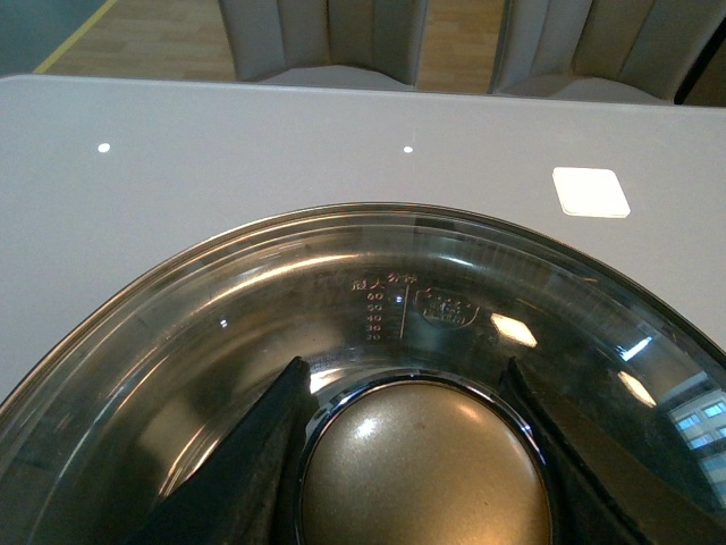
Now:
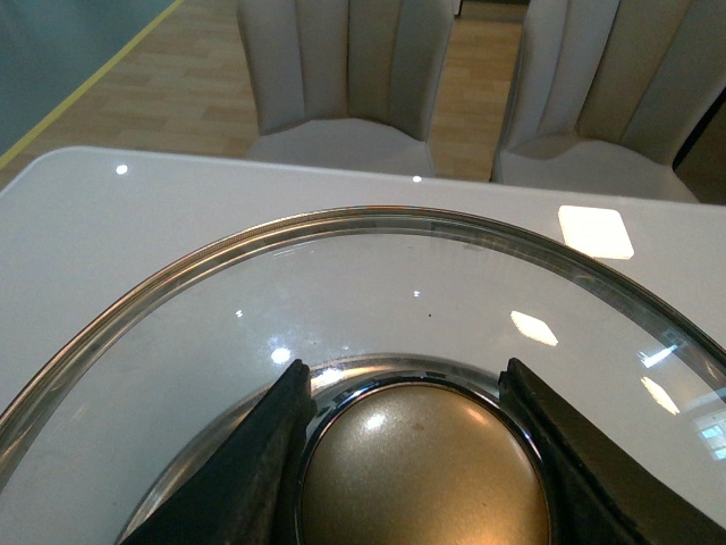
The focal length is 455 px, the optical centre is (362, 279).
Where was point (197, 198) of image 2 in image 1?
[163, 123]
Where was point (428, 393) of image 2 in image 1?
moved
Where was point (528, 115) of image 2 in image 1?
[520, 51]
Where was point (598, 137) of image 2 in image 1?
[595, 75]
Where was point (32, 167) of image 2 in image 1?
out of view
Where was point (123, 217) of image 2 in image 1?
[80, 145]
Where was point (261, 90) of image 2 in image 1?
[237, 35]
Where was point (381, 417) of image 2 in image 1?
moved
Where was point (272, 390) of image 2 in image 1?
on the gripper
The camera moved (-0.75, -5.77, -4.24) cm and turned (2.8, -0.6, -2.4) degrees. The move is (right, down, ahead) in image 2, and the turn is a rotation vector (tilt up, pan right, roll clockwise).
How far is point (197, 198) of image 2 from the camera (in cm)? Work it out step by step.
In image 1: (163, 123)
Lens distortion: small
With the camera's turn undone = (163, 123) rotated by (-2.8, 0.6, 2.4) degrees = (178, 140)
Parallax in y = 140 − 198 = -58 px
Pixels from centre = 140 − 279 = -139 px
Depth = (focal length × move down − pixels from centre × move ahead) / parallax = (455 × (-5.77) − (-139) × (-4.24)) / (-58) = (-2625.35 − 589.36) / (-58) = -3214.71 / (-58) = 55.4 cm
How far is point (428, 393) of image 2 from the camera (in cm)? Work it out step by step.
In image 1: it moved, so can't triangulate
Depth ≈ 8.3 cm
